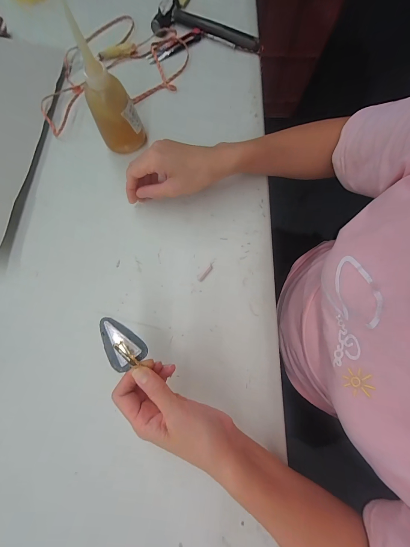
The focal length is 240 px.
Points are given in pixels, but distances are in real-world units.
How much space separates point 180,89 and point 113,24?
0.671 ft

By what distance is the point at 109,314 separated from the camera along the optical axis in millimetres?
351

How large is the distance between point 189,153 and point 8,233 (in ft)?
0.988

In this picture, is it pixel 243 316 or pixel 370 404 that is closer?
pixel 370 404

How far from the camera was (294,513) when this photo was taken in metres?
0.237

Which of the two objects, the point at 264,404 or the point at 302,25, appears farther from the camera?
the point at 302,25

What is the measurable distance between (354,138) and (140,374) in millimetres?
380

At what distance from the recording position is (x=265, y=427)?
0.308 metres

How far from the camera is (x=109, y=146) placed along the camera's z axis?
382 millimetres

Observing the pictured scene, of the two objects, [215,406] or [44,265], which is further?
[44,265]

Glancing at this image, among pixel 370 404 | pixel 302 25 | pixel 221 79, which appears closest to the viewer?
pixel 370 404

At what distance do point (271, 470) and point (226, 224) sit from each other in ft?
1.011

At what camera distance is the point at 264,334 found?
338 millimetres

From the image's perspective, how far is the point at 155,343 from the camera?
13.28 inches

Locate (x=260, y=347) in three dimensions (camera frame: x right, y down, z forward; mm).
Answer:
(78, 104, 336)

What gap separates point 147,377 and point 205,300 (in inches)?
5.38

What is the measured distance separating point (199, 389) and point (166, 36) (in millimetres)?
593

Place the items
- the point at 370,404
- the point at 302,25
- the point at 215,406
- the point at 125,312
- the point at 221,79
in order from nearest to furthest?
the point at 370,404 < the point at 215,406 < the point at 125,312 < the point at 221,79 < the point at 302,25

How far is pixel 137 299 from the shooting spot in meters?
0.353

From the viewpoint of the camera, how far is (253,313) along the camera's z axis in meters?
0.341

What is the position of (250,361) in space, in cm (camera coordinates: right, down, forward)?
(6.4, 12.2, 33.3)

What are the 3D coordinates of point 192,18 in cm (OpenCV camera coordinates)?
(-2.2, -46.3, 43.6)

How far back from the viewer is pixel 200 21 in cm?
43.6
